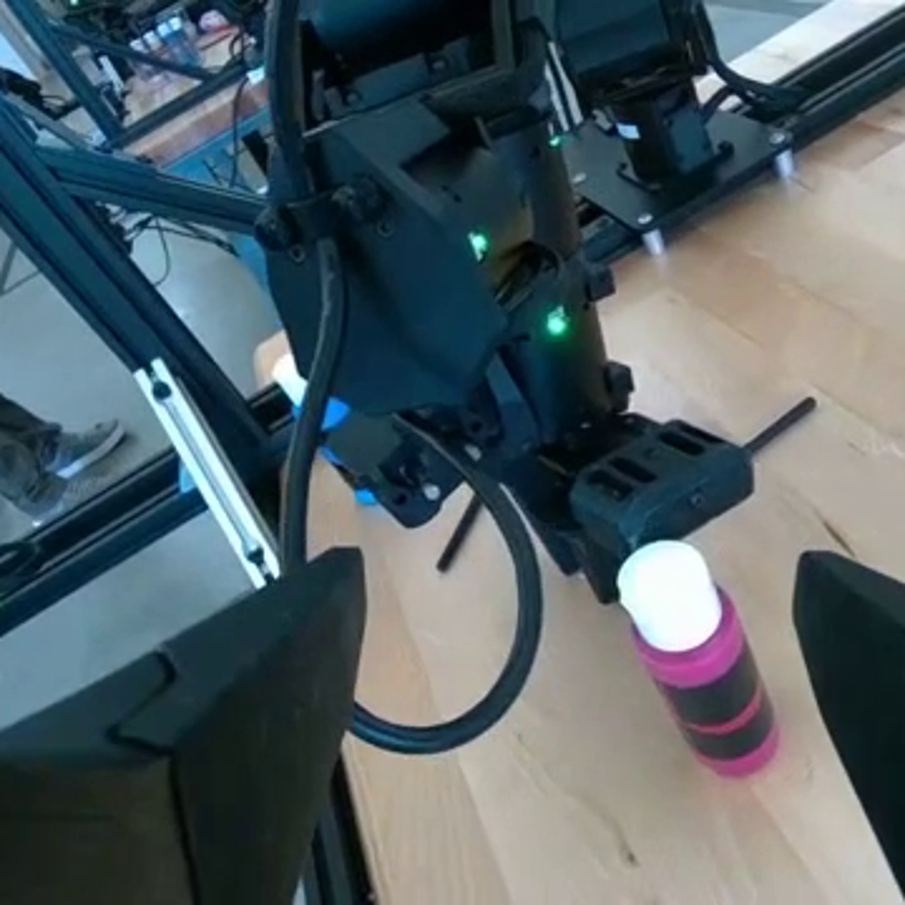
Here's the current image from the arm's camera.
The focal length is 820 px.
how much further does the gripper need to advance to be level with the white cap near (662, 579)
Answer: Around 11.3 cm forward.
how much further does the gripper need to advance to be level with the bottle near (697, 657)
Answer: Around 11.3 cm forward.
how far is the bottle near (697, 657) off the gripper centerline, left or right?
Answer: That's 4.5 cm right.
